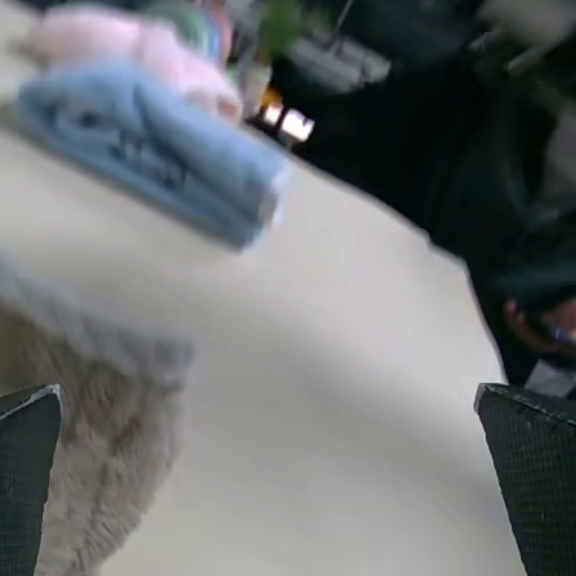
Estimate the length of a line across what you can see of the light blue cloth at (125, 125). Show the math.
True span ≈ 15.7 cm
Edge pixels: (36, 78), (276, 206)
Span in the image = sqrt((276 - 36)^2 + (206 - 78)^2) = 272 px
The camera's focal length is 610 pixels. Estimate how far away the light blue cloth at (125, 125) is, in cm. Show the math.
Depth = focal length * true span / span in the image = 610 * 15.7 / 272 = 35.2 cm
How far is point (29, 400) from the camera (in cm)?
8.8
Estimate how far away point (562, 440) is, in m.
0.078
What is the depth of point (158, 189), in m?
0.357
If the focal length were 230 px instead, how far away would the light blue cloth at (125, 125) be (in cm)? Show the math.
Depth = focal length * true span / span in the image = 230 * 15.7 / 272 = 13.3 cm
